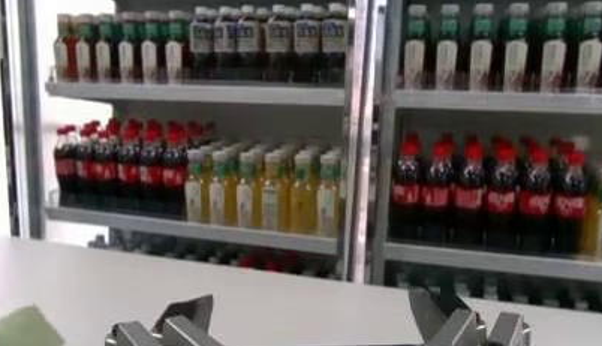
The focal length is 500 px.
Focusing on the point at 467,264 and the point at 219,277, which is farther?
the point at 467,264

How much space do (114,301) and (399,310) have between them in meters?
0.368

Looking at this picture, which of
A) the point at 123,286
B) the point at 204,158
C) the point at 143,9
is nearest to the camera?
the point at 123,286

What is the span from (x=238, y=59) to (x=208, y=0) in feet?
1.279

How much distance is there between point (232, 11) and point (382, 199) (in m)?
0.617

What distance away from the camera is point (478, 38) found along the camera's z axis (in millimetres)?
1119

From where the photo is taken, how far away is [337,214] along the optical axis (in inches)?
47.50

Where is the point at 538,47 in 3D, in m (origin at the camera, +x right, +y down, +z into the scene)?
(0.518, -0.273, 1.091)

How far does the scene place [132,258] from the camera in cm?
80.0

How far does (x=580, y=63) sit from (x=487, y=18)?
0.217 m

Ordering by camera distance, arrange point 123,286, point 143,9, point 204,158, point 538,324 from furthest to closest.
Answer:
point 143,9, point 204,158, point 123,286, point 538,324

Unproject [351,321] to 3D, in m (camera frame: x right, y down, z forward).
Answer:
(0.061, 0.180, 0.596)

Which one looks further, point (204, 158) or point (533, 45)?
point (204, 158)

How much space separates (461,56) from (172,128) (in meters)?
0.826

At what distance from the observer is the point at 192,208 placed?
4.298 ft

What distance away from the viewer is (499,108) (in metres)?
1.100

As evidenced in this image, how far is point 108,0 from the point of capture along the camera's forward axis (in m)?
1.825

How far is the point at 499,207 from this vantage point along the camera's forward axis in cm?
109.9

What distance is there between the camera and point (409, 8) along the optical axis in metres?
1.117

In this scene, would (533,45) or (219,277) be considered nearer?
(219,277)

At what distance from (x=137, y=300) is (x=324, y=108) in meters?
0.966

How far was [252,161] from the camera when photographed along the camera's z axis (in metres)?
1.268

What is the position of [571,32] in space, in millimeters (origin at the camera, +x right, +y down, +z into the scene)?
(578, -300, 1070)
